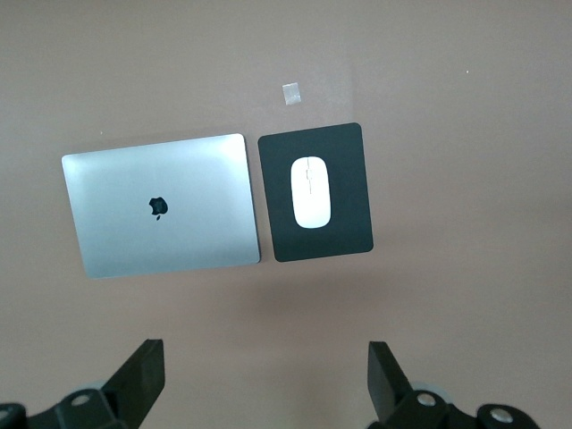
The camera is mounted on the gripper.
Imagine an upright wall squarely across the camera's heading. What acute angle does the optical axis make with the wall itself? 10°
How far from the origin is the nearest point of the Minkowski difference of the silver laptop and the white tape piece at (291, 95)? 85 mm
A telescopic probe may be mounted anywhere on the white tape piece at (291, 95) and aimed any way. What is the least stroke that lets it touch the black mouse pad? 40 mm
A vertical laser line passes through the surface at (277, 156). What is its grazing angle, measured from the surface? 89°
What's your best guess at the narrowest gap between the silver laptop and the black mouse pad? 20 mm
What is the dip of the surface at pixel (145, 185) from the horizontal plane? 1°
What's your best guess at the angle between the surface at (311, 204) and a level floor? 0°
